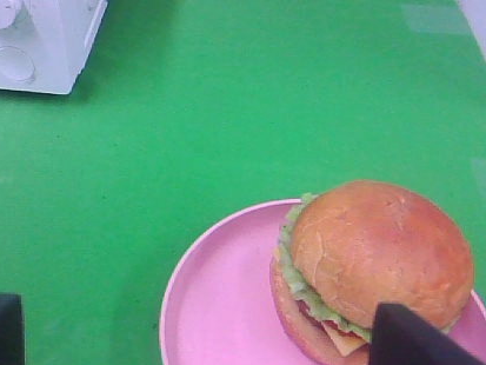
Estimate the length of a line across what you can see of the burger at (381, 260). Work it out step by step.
Actual size ≈ 12.1 cm
Endpoints: (276, 312), (456, 224)
Size in the image = √((456 - 276)² + (312 - 224)²) = 200 px
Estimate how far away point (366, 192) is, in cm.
33.9
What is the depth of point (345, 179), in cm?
48.6
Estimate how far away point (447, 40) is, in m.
0.621
